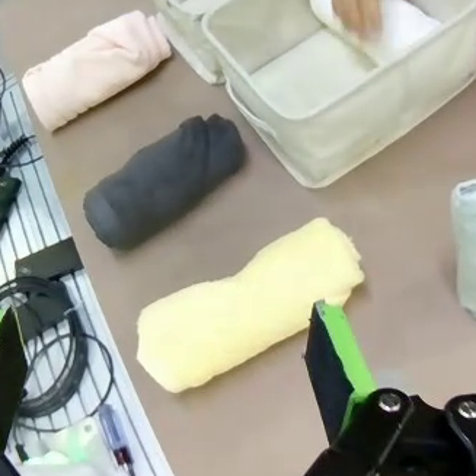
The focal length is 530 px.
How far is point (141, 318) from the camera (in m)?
0.527
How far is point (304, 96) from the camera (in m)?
0.680
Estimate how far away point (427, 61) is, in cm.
51.8
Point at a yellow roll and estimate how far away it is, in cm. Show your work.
Pixel: (255, 303)
Edge pixels: (139, 363), (357, 251)
Span in the image = sqrt((357 - 139)**2 + (363 - 251)**2) = 245 px
Real span ~ 24.1 cm
Distance = focal length * real span / span in the image = 530 * 24.1 / 245 = 52.1 cm
